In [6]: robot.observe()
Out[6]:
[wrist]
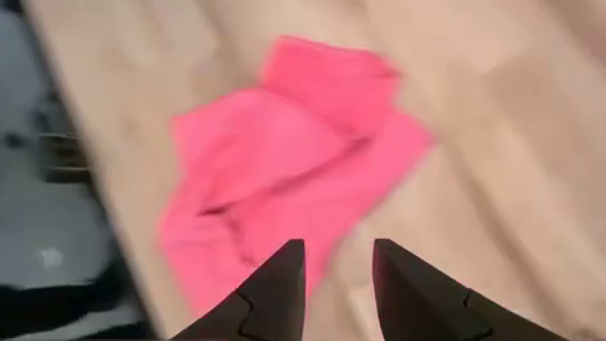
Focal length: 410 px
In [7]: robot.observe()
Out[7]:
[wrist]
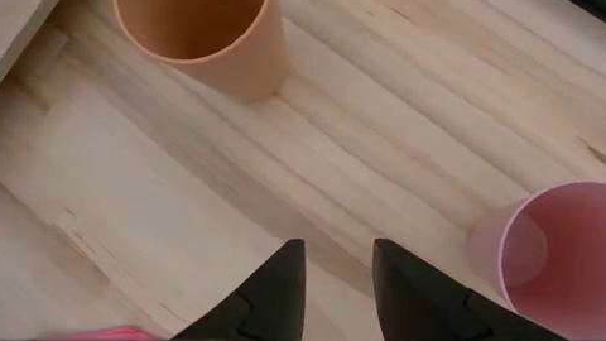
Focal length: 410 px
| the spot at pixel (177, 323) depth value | 32.1 cm. |
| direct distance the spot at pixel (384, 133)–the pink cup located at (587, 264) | 15.7 cm. |
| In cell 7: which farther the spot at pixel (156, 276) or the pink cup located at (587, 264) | The spot at pixel (156, 276). |
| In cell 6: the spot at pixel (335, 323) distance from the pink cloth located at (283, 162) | 14.9 cm. |
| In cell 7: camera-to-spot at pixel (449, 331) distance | 6.3 cm. |
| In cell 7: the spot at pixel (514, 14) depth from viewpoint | 31.1 cm. |
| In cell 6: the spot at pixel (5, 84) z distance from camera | 177.3 cm. |
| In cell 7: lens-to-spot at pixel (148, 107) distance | 34.5 cm. |
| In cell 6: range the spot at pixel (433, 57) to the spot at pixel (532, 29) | 7.6 cm. |
